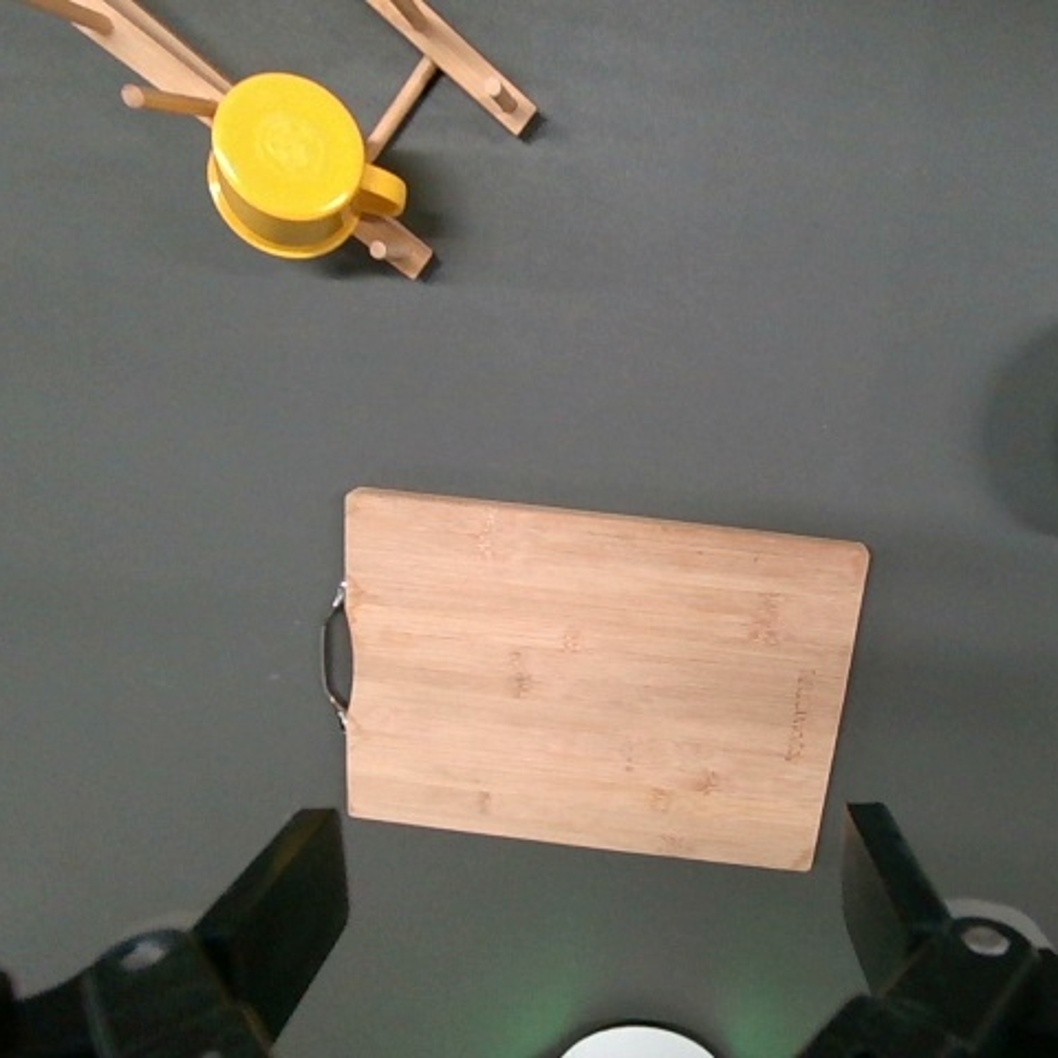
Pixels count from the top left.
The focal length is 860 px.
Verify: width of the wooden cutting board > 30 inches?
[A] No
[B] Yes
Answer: [A] No
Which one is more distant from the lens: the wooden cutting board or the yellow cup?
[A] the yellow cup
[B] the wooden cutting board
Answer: [B] the wooden cutting board
